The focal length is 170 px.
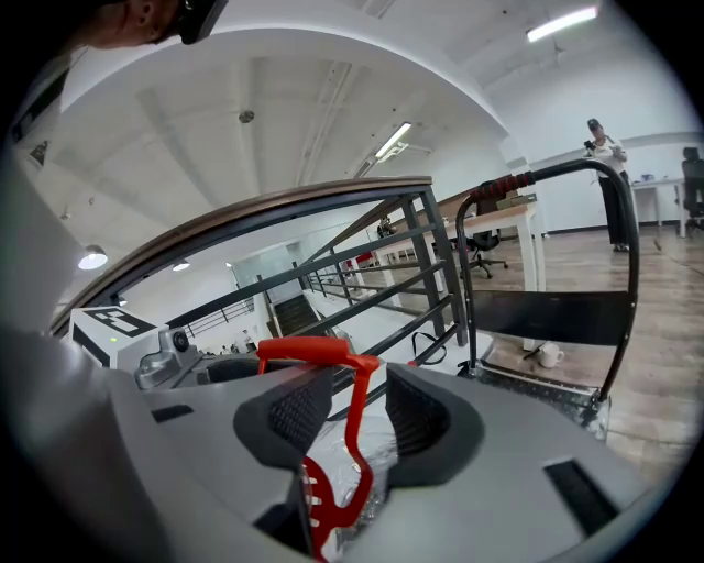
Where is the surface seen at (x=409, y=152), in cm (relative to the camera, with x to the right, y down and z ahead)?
(149.5, -364.8, 383.8)

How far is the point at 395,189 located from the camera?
1.970 ft

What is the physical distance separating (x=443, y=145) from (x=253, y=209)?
4933 mm

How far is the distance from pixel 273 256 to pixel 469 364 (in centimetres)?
678.2

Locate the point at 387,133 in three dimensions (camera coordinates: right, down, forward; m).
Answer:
(0.752, -3.566, 3.157)

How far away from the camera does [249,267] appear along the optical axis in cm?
570.0

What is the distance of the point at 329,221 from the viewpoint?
6.607m

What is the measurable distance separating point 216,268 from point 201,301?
1351 mm

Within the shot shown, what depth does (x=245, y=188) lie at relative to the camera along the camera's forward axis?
151.93 inches

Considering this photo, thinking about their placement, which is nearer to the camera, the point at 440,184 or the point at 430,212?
the point at 430,212

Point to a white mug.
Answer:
(549, 355)

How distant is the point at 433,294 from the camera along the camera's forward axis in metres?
0.882

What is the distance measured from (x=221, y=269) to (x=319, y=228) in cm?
412.4

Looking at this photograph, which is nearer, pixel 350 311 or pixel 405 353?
pixel 350 311

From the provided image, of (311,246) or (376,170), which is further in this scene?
(311,246)

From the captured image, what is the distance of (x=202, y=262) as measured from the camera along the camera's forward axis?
4767mm

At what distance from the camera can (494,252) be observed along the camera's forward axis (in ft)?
8.116

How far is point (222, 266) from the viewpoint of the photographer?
5178mm
